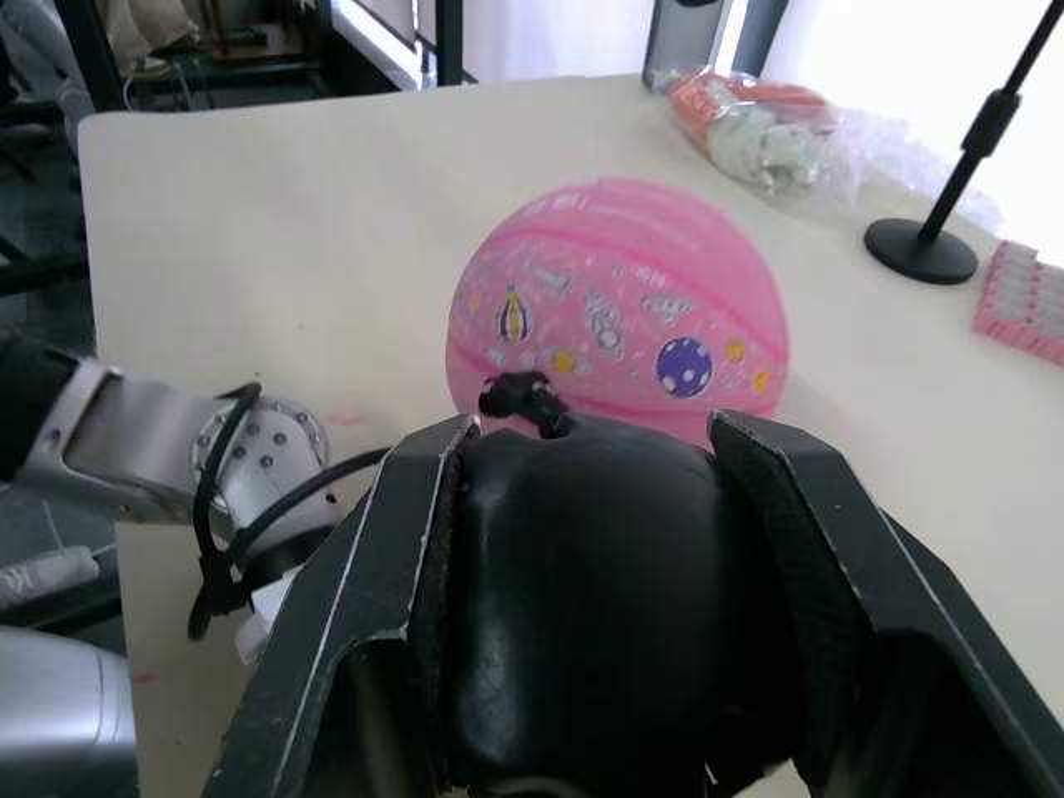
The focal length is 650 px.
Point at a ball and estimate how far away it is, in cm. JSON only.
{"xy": [619, 286], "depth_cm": 27.5}
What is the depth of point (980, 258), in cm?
63.1
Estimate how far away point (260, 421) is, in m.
0.284
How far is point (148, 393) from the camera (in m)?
0.280
